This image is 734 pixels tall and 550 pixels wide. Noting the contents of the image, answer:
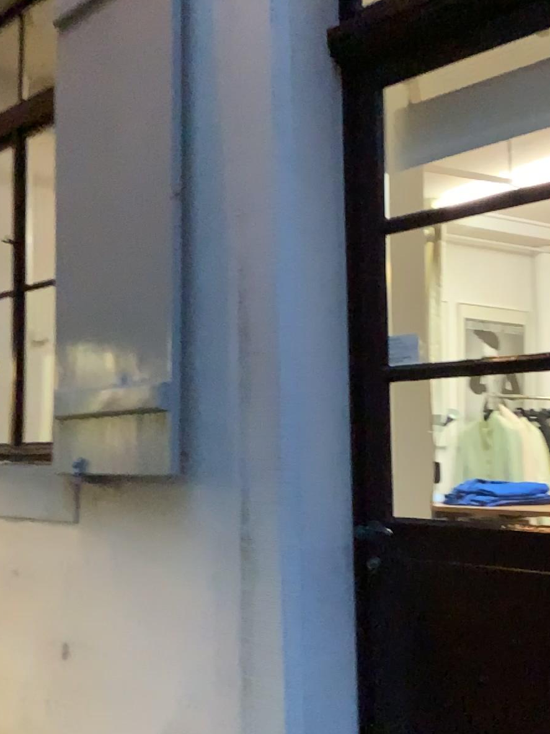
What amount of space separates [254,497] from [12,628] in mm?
1281

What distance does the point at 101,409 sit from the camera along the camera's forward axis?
2.74 metres

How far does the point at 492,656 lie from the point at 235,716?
2.19ft

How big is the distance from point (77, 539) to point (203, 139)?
124cm

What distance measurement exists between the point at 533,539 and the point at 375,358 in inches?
23.6

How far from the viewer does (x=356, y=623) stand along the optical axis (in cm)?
241

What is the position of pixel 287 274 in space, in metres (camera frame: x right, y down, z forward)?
(0.03, -0.22, 2.35)

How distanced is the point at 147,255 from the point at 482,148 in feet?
2.95

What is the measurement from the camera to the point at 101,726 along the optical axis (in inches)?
111

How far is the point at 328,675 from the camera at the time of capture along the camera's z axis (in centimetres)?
232

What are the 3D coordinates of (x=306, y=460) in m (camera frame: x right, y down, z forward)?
(0.07, 0.22, 2.31)

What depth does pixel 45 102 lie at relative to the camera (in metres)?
3.73

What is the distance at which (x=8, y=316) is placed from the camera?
3.76 m

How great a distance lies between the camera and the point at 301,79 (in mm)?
2400

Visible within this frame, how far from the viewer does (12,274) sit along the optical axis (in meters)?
3.75

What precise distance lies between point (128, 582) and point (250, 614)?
0.50m

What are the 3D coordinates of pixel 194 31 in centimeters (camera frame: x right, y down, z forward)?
(-21, -86, 255)

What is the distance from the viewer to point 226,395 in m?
2.45
